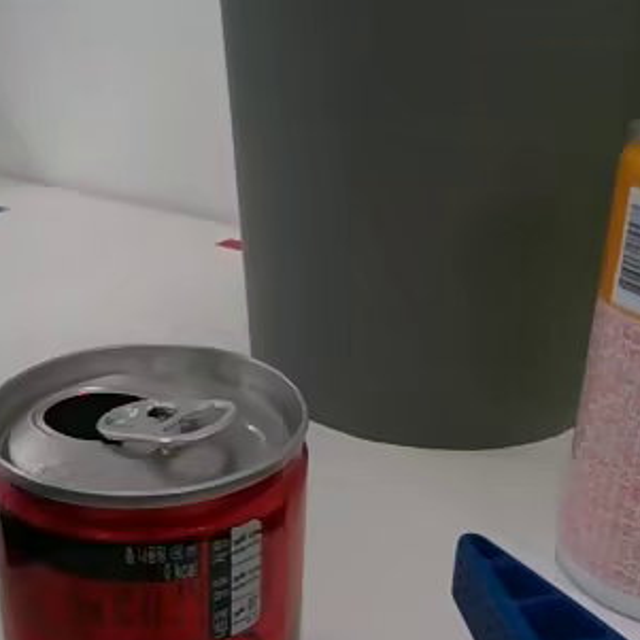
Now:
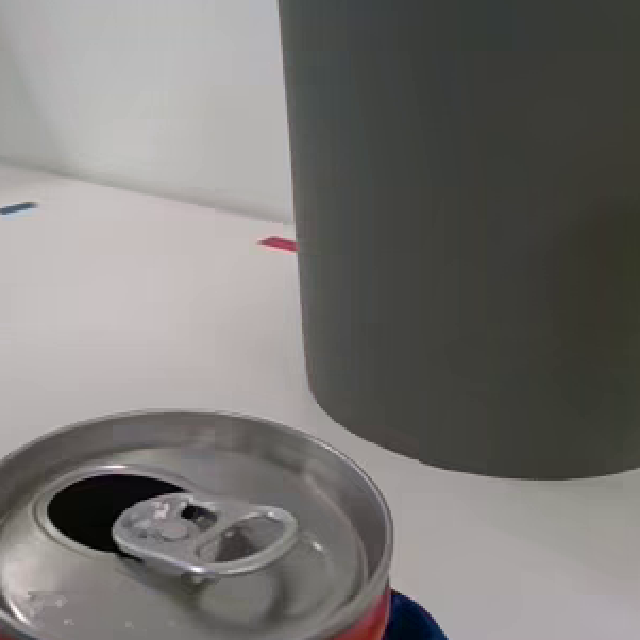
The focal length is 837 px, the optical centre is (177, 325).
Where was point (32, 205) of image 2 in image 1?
[1, 209]
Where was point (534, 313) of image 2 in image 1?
[449, 296]
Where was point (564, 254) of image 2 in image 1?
[473, 242]
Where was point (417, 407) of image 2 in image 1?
[349, 384]
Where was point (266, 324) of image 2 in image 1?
[220, 316]
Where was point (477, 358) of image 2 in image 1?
[400, 337]
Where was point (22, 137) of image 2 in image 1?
out of view
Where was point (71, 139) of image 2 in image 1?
[40, 146]
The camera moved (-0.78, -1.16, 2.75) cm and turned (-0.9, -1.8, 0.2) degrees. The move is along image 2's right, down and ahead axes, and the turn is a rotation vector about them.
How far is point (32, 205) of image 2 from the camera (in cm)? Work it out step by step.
Same point in image 1: (1, 209)
Lens distortion: small
Without the rotation = (1, 209) rotated by (0.9, 1.8, -0.2) degrees = (27, 197)
Shift in y = 197 - 205 = -8 px, too small to triangulate
Depth: about 68.3 cm
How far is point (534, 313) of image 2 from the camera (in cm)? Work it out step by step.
Same point in image 1: (449, 296)
Lens distortion: small
Without the rotation = (449, 296) rotated by (0.9, 1.8, -0.2) degrees = (478, 281)
Shift in x = 478 - 534 = -56 px
Pixels from centre = 478 - 177 = 301 px
Depth = (focal length * move right - pixels from centre * move ahead) / shift = (837 * (-0.78) - 301 * 2.75) / (-56) = (-652.86 - 827.75) / (-56) = -1480.61 / (-56) = 26.4 cm
